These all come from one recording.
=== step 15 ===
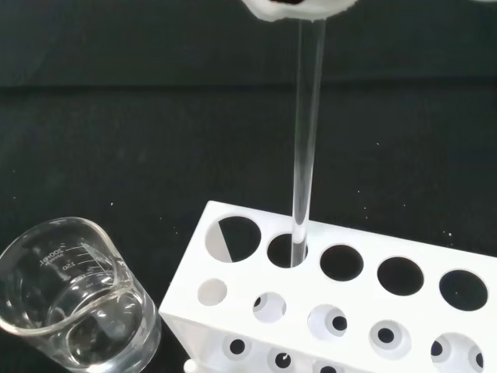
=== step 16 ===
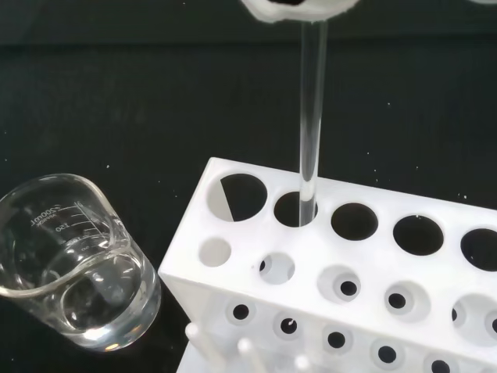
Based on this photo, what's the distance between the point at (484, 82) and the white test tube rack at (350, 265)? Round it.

0.25 metres

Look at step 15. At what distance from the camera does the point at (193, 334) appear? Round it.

0.27 metres

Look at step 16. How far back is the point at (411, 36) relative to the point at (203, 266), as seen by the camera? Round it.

0.20 metres

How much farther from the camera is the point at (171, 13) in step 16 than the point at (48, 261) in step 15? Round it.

0.20 metres

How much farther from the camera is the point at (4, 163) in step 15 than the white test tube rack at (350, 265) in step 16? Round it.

0.23 metres

